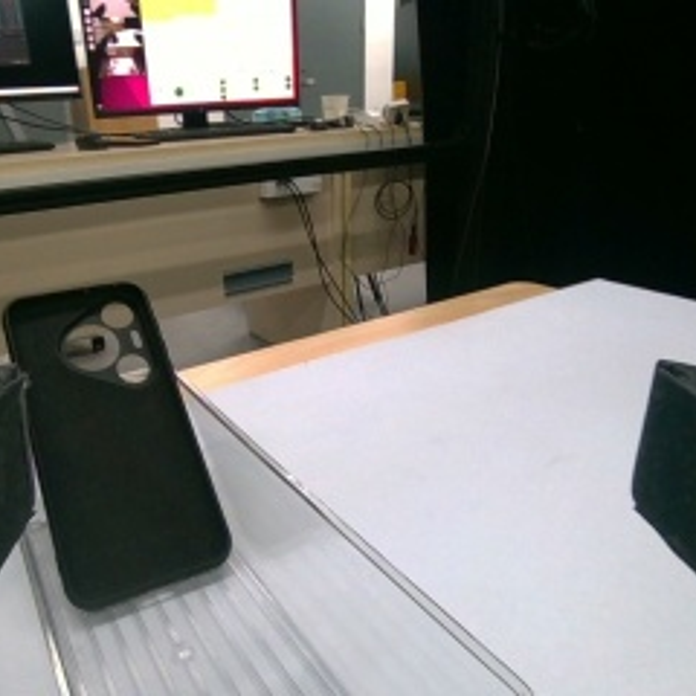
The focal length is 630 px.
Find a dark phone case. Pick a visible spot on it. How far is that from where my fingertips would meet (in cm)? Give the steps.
Where the fingertips would meet: pixel (319, 388), depth ≈ 11.4 cm
Dark phone case: pixel (129, 497), depth ≈ 30.0 cm
Ahead = object depth − fingertip depth = 30.0 − 11.4 = 18.6 cm
Right of the fingertips ≈ -7.5 cm
Down from the fingertips ≈ 6.4 cm
Total distance = √(ahead² + right² + down²) = √(18.6² + (-7.5)² + 6.4²) = 21.1 cm
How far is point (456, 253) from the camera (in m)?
1.634
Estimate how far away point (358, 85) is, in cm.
366.5
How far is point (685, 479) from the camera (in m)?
0.083
